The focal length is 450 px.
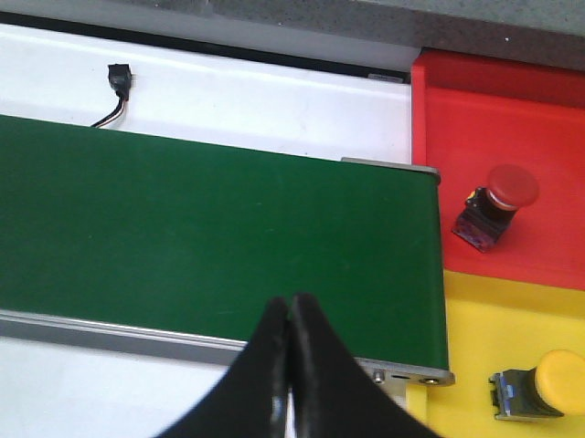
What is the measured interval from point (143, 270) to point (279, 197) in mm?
105

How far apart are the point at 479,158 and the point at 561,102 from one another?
0.424 feet

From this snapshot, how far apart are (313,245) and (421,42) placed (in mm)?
260

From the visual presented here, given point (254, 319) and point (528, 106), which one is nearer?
point (254, 319)

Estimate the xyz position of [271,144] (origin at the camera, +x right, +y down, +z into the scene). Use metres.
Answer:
(-0.018, -0.063, 0.441)

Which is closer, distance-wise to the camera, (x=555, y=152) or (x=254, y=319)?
(x=254, y=319)

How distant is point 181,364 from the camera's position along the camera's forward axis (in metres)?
0.327

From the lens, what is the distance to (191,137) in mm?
438

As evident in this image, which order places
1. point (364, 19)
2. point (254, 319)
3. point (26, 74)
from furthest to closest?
point (26, 74) → point (364, 19) → point (254, 319)

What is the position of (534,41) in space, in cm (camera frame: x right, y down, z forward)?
(23.0, -15.8, 42.8)

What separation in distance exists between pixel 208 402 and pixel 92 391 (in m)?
0.290

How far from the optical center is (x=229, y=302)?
0.285 meters

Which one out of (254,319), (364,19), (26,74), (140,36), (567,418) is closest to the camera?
(254,319)

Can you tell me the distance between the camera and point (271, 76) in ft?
1.608

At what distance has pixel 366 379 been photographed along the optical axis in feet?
0.250

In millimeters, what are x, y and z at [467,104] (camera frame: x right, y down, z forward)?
(191, -112, 487)

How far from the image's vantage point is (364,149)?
0.447 meters

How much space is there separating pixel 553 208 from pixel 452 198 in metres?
0.093

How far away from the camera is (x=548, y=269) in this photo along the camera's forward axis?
385 mm

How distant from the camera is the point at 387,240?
31.6cm

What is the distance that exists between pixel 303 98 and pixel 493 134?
0.199 metres

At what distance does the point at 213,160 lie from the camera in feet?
1.115
